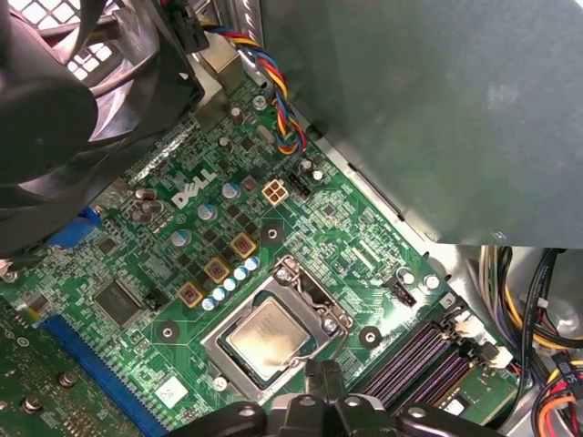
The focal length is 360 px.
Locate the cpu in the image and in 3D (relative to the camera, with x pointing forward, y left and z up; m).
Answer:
[266,340], at (0.184, 0.013, -0.060)

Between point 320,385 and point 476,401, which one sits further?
point 476,401

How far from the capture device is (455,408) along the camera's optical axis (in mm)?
170

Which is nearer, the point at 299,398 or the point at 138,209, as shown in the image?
the point at 299,398

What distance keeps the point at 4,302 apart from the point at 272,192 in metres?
0.138

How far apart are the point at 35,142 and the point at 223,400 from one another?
0.495ft

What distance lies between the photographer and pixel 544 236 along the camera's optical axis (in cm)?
10.5

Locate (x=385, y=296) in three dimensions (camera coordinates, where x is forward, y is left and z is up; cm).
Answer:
(19.2, -5.0, -3.9)

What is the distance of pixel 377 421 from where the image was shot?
9.9 cm

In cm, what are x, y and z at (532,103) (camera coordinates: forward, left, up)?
(7.3, -4.9, 2.5)

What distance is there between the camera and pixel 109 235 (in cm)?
19.0

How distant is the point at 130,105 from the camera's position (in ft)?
0.437

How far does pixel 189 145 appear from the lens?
7.58 inches

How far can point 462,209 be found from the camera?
136mm

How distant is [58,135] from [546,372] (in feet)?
0.763

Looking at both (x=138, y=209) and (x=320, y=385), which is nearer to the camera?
(x=320, y=385)

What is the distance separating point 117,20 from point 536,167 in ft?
0.433

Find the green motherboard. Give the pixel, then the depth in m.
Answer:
(138, 301), 0.187 m

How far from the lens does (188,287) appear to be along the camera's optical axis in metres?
0.183
